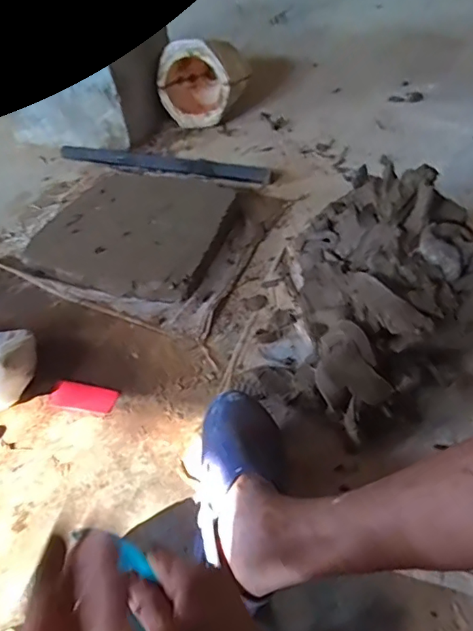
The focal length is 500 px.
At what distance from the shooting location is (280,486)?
1.918 ft

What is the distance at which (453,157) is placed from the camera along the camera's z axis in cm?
111.5

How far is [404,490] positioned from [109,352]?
1.737 ft

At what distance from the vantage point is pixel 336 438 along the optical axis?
0.68 m

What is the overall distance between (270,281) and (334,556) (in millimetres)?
530

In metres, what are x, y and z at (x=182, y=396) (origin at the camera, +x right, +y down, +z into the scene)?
(-0.082, 0.123, 0.760)

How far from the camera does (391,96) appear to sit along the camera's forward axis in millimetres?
1383

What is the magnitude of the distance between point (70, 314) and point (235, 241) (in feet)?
1.13

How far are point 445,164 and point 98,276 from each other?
78.8 cm

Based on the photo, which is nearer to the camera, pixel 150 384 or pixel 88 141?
pixel 150 384

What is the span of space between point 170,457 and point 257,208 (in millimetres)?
562

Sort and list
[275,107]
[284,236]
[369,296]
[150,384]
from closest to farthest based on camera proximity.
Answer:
1. [369,296]
2. [150,384]
3. [284,236]
4. [275,107]

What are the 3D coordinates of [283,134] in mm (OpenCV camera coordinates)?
(119, -462, 1281)

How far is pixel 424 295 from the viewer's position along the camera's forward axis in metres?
0.65

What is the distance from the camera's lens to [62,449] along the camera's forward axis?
2.358 ft

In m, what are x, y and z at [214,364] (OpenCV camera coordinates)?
(-0.035, 0.078, 0.798)

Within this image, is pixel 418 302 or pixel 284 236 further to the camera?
pixel 284 236

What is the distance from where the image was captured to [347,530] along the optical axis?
46.5 cm

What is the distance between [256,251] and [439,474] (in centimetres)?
62.6

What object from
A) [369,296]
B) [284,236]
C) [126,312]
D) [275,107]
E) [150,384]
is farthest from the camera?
[275,107]

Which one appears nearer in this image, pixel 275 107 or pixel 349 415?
pixel 349 415

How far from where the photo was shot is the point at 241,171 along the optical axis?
112.4cm

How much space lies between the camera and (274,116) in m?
1.36
